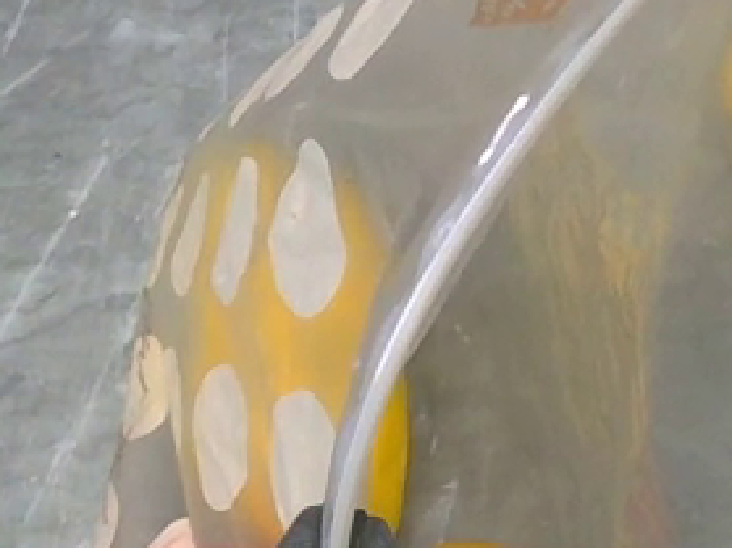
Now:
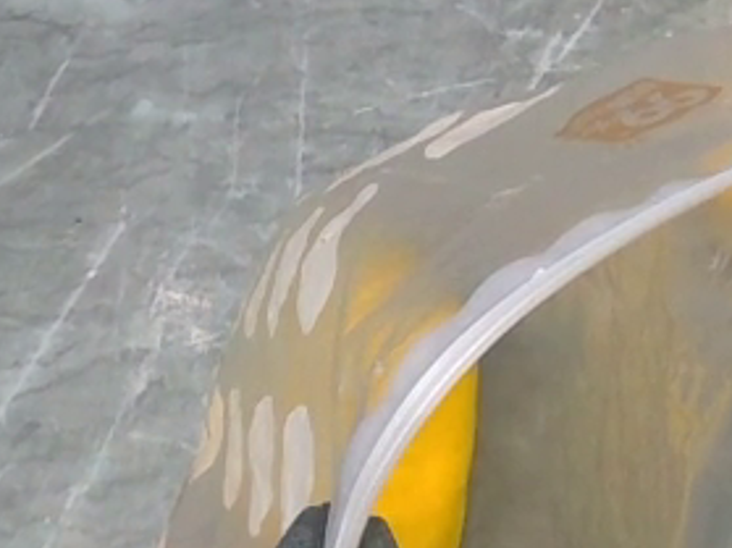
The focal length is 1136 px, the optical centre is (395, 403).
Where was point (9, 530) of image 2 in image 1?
out of view
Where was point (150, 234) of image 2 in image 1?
[135, 169]
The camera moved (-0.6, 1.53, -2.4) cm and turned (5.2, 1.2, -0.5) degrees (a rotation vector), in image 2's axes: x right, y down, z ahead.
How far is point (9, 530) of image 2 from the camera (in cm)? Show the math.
In image 1: out of view, so can't triangulate
Depth ≈ 36.1 cm
